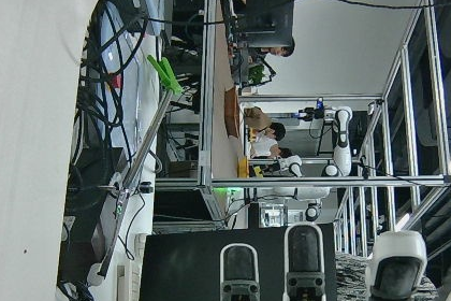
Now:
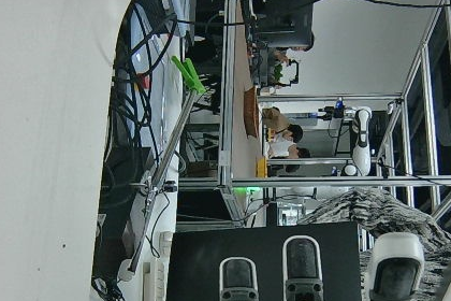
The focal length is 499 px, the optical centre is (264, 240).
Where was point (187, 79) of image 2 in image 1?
[163, 78]
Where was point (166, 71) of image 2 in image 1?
[141, 70]
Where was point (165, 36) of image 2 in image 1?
[139, 34]
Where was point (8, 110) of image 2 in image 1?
out of view
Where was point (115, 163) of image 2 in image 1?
[85, 165]
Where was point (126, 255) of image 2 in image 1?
[95, 259]
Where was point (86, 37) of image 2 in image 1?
[50, 35]
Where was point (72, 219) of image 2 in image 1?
[34, 224]
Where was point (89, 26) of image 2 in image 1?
[53, 24]
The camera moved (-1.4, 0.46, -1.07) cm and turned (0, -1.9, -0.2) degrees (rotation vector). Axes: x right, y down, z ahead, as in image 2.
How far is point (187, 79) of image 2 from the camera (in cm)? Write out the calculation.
Match in image 1: (163, 78)
Lens distortion: small
Without the rotation = (163, 78) rotated by (0, 1.9, 0.2) degrees = (181, 79)
Disparity in x = 181 - 187 = -6 px, too small to triangulate
Estimated depth ≈ 129.5 cm
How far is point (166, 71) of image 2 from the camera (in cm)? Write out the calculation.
Match in image 1: (141, 70)
Lens distortion: small
Without the rotation = (141, 70) rotated by (0, 1.9, 0.2) degrees = (159, 71)
Disparity in x = 159 - 166 = -7 px, too small to triangulate
Estimated depth ≈ 116.8 cm
